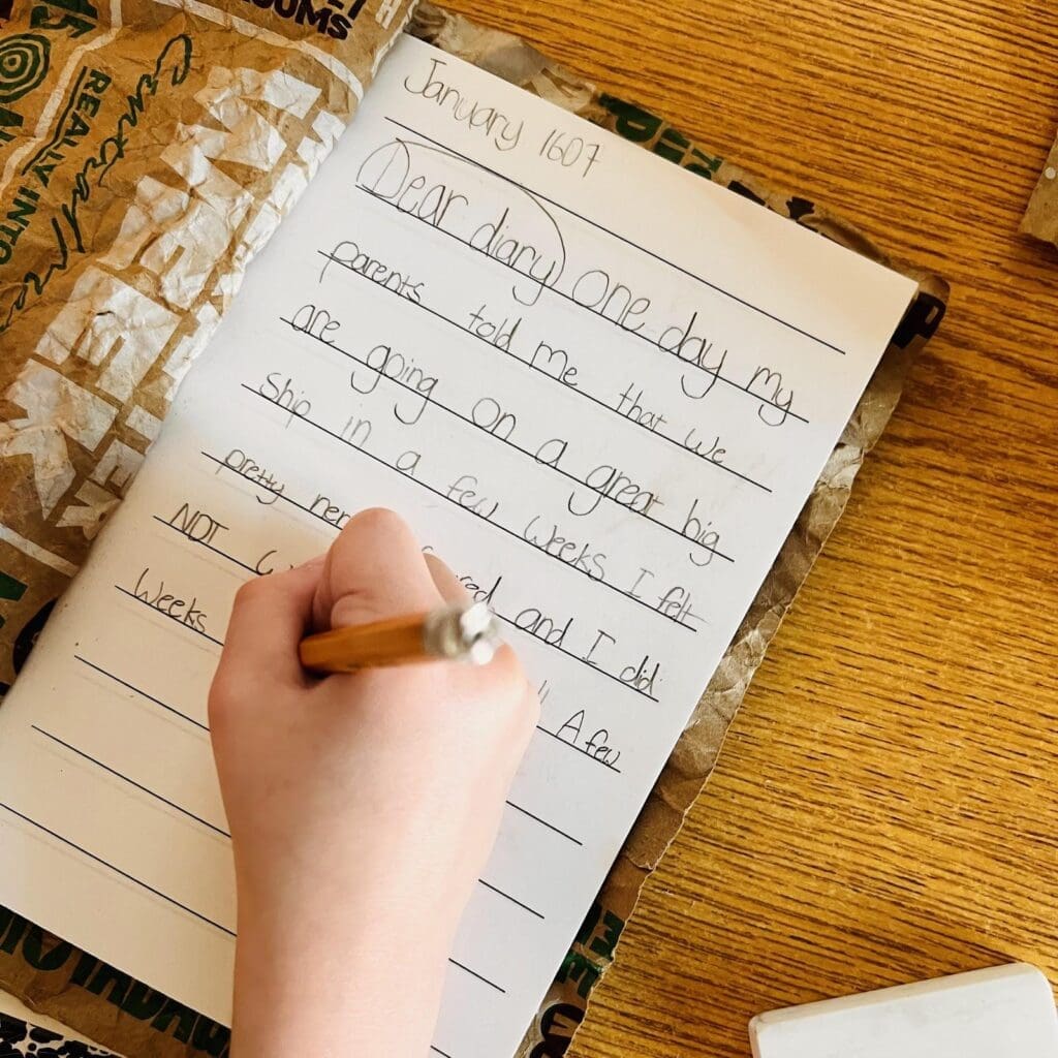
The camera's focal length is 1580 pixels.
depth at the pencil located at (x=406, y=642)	40.2 centimeters
